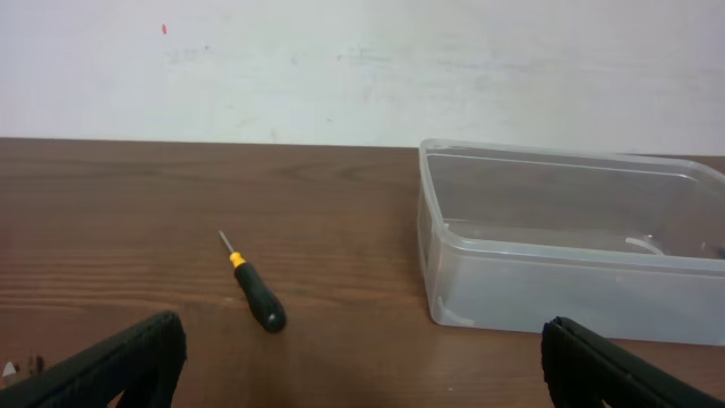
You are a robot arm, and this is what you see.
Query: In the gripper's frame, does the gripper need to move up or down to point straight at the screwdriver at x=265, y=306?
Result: Down.
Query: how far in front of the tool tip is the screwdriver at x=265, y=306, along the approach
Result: Roughly 15.7 cm.
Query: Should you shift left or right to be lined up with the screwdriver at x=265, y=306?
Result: left
